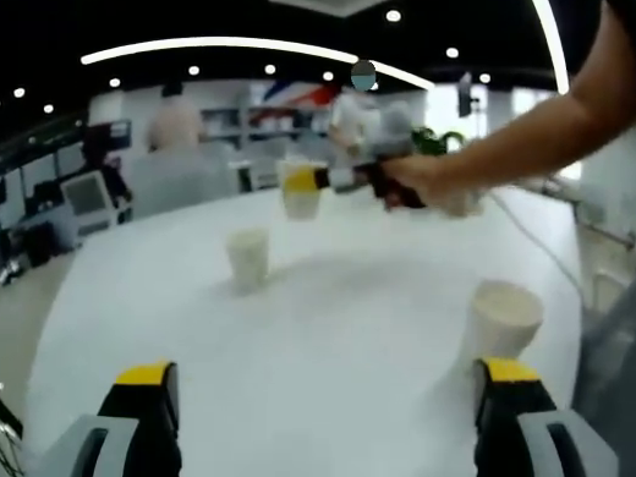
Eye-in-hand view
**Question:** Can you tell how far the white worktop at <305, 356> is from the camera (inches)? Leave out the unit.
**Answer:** 10.5

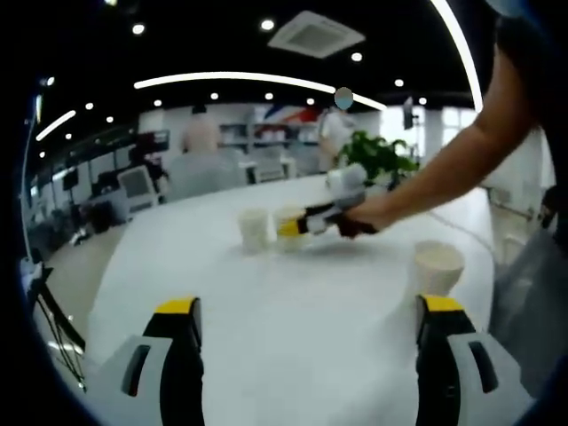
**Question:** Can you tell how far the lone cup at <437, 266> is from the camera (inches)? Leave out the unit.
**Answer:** 6.3

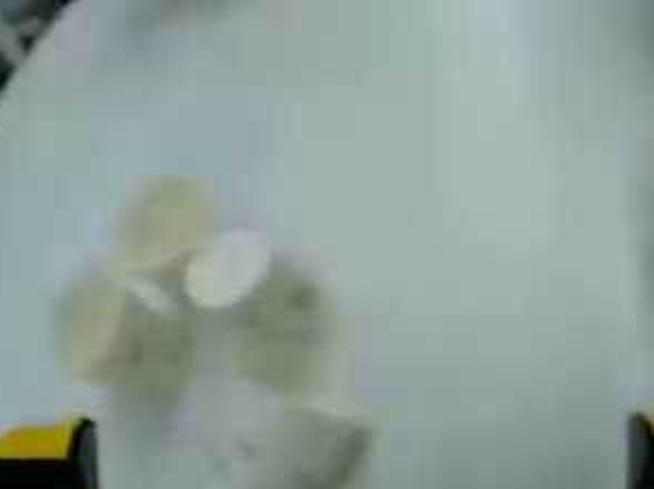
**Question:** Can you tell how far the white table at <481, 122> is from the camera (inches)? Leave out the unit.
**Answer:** 13.0

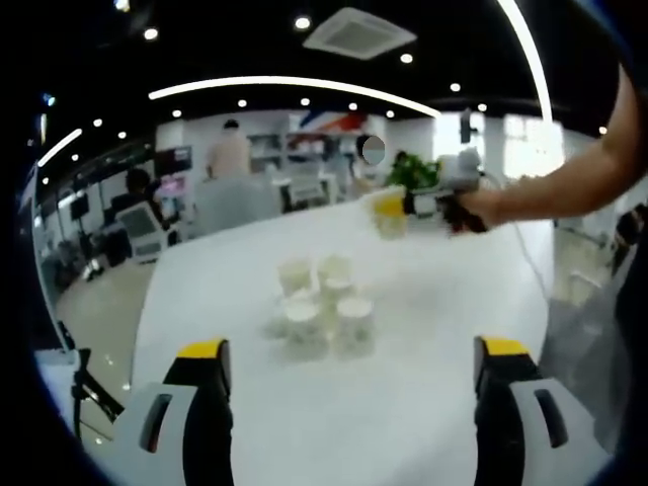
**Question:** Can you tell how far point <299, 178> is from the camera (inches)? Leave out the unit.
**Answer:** 112.2

